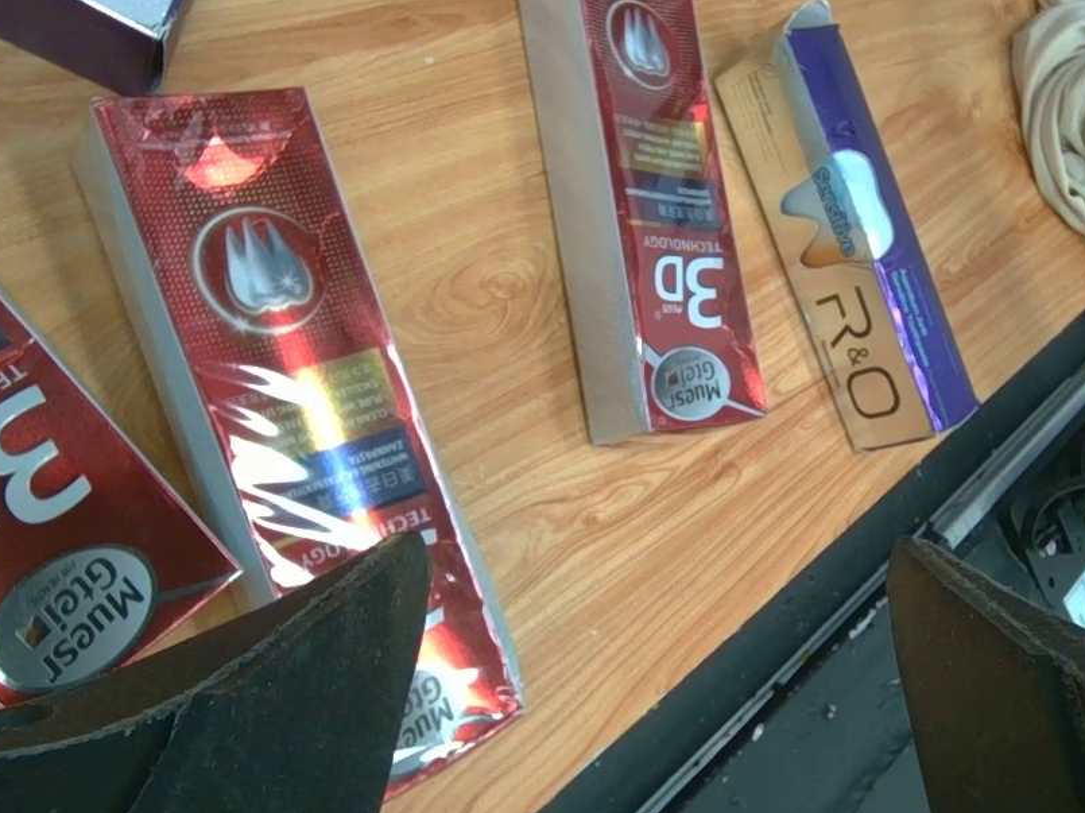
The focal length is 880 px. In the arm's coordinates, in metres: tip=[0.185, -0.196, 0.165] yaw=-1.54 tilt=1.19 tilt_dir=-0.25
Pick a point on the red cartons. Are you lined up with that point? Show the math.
Red cartons: at (293, 380)
Going straight down, the gripper lands at: (367, 599)
Gap right in the picture: about -0.037 m
Gap up in the picture: about 0.055 m
Picture right, in the arm's axes = (cos(yaw), sin(yaw)) = (cos(-1.54), sin(-1.54)) = (0.031, -1.000)
Picture up, in the arm's axes = (-sin(yaw), cos(yaw)) = (1.000, 0.031)
Move = gap right * picture right + gap up * picture up = -0.037 * (0.031, -1.000) + 0.055 * (1.000, 0.031) = (0.054, 0.039) m
Goal = tip + move = (0.185, -0.196) + (0.054, 0.039) = (0.239, -0.157) m
Length of the move = sqrt(0.054^2 + 0.039^2) = 0.067 m
Lined up (within 0.02 m)? 0.067 >= 0.02, so no
